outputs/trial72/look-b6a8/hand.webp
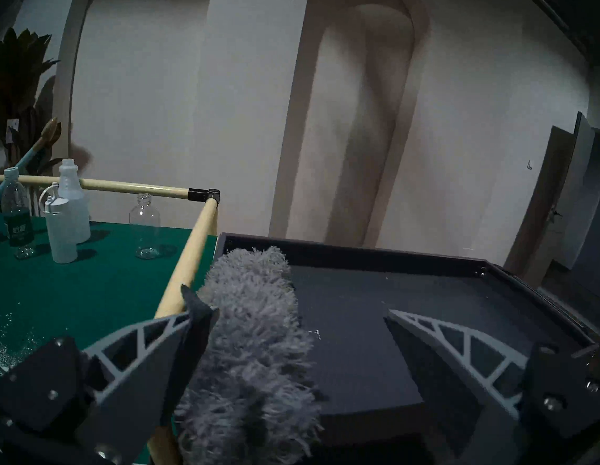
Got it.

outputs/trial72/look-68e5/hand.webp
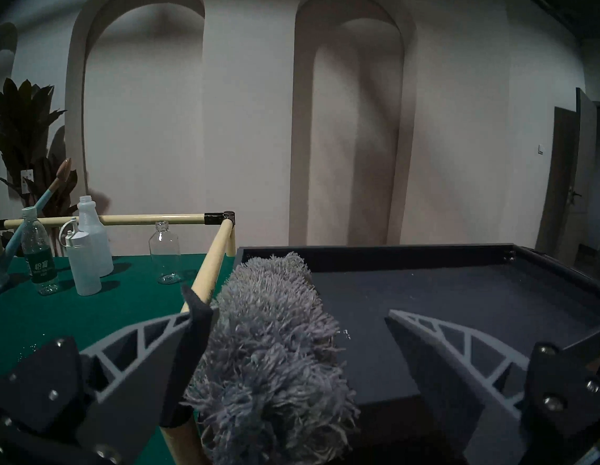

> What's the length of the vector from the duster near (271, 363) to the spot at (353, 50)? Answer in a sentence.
Measured in 3D, the distance from the duster near (271, 363) to the spot at (353, 50) is 6.5 feet.
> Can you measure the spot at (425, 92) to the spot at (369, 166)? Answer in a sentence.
The segment joining the spot at (425, 92) and the spot at (369, 166) has a length of 1.9 feet.
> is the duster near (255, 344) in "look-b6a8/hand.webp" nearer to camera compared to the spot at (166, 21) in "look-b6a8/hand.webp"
Yes.
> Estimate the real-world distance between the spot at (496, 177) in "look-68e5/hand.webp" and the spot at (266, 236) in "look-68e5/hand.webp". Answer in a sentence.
A string stretched from the spot at (496, 177) in "look-68e5/hand.webp" to the spot at (266, 236) in "look-68e5/hand.webp" would measure 5.9 feet.
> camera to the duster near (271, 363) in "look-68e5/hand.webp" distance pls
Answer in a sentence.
The duster near (271, 363) in "look-68e5/hand.webp" is at a depth of 0.5 feet.
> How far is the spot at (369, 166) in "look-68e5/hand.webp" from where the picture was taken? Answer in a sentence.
The spot at (369, 166) in "look-68e5/hand.webp" is at a depth of 5.9 feet.
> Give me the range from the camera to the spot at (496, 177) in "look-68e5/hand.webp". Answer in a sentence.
As far as I can tell, the spot at (496, 177) in "look-68e5/hand.webp" is 5.9 feet from the camera.
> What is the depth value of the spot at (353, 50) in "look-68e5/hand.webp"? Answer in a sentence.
Looking through the camera, the spot at (353, 50) in "look-68e5/hand.webp" is about 5.2 feet away.
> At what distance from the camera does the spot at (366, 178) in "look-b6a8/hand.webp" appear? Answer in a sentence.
In camera coordinates, the spot at (366, 178) in "look-b6a8/hand.webp" has a depth of 6.1 feet.
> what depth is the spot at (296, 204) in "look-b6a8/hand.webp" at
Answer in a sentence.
Seen from the camera, the spot at (296, 204) in "look-b6a8/hand.webp" lies at a depth of 6.0 feet.
